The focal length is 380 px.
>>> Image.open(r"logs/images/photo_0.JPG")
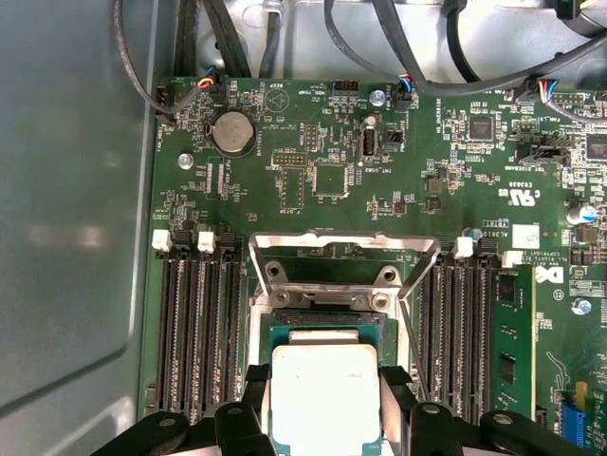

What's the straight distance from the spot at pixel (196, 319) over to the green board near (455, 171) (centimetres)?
about 14.5 centimeters

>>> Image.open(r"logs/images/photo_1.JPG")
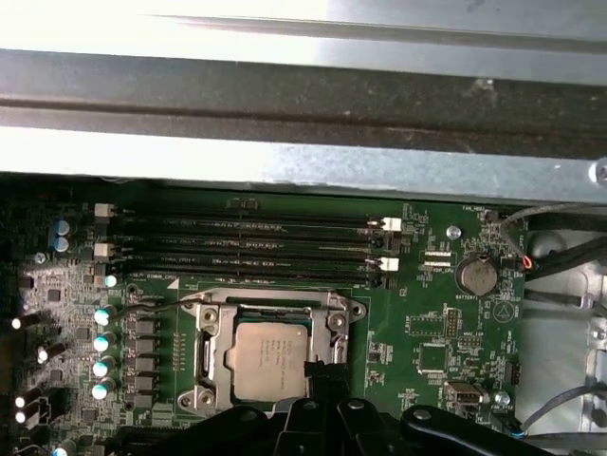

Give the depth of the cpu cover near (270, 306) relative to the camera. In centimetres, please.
about 20.8 centimeters

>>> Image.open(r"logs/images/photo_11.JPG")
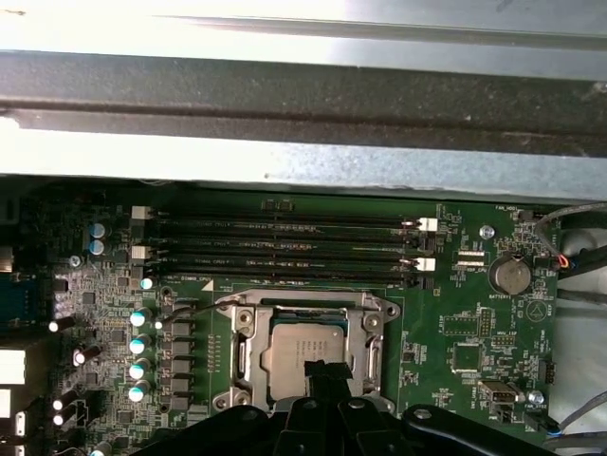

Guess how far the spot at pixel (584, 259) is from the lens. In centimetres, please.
about 22.2 centimeters

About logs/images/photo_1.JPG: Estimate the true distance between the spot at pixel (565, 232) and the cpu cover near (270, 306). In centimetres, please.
about 18.4 centimeters

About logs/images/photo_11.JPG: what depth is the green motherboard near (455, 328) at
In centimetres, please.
about 21.3 centimeters

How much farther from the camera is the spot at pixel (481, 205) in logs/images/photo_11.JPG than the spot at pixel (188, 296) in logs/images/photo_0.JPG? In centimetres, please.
3.2 centimeters

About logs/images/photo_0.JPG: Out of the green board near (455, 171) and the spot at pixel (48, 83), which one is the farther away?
the green board near (455, 171)

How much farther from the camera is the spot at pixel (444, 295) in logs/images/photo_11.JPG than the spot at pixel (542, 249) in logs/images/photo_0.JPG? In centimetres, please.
3.1 centimeters

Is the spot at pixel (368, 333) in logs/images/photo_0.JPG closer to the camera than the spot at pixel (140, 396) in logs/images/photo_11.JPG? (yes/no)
yes

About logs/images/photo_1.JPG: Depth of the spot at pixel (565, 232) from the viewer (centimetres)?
about 22.8 centimeters

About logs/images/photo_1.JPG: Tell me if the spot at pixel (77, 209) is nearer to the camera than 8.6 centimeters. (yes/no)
no

